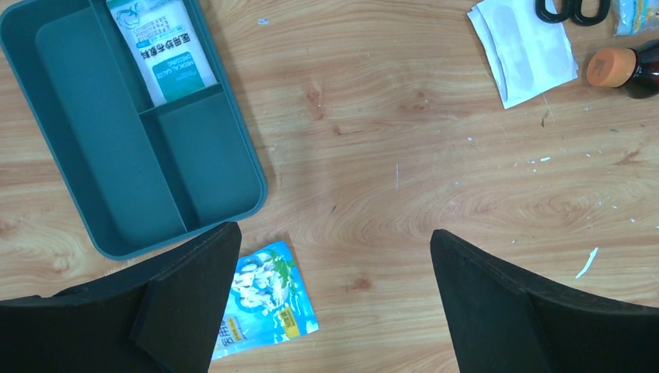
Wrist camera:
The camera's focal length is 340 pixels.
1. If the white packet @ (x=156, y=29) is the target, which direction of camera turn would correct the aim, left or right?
left
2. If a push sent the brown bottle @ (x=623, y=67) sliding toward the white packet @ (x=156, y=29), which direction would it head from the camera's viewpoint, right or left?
left
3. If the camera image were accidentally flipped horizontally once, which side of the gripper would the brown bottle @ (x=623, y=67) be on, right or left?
left
